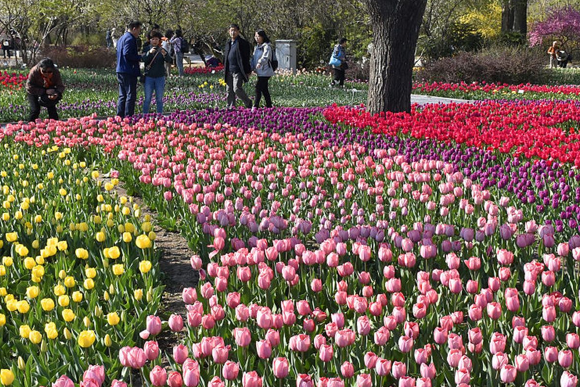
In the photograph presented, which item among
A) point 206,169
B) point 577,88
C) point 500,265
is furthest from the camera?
point 577,88

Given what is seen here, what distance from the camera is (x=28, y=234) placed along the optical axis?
5100 millimetres

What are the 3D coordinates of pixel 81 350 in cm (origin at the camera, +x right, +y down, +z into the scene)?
(-89, 67, 323)

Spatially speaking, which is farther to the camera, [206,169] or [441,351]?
[206,169]

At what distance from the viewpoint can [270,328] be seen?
321 cm

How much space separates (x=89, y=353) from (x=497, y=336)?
1.70 metres

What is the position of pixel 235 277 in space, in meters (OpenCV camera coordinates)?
(-0.30, 0.46, 4.10)

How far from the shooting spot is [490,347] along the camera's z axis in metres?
2.86

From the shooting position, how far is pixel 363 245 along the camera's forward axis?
4.04 m

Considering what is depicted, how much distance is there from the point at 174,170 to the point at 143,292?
277cm

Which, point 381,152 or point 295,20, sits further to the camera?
point 295,20

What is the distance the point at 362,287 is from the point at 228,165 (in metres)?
3.31

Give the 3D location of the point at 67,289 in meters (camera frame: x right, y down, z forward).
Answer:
(-1.18, 0.51, 3.99)

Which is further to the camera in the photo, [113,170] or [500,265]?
[113,170]

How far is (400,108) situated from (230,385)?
8744 millimetres

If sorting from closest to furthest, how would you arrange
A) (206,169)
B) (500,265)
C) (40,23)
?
(500,265)
(206,169)
(40,23)

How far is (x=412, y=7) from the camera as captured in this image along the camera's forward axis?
1077cm

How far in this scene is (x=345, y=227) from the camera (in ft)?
16.2

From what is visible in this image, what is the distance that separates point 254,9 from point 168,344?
29317 mm

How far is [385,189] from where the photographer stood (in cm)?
604

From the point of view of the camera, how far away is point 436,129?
8498mm

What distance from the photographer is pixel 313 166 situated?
689 cm

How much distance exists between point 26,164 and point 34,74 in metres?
4.21
